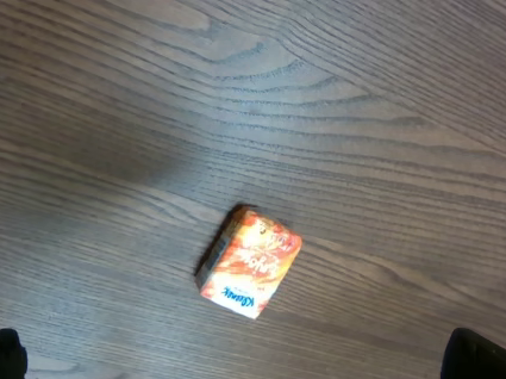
Quick check: width of the orange packet? Tell me briefly.
The real width of the orange packet is roughly 5.6 centimeters.

How far from the camera would you say the orange packet is? Tell me briefly.
The camera sees the orange packet at a depth of 28.4 centimeters.

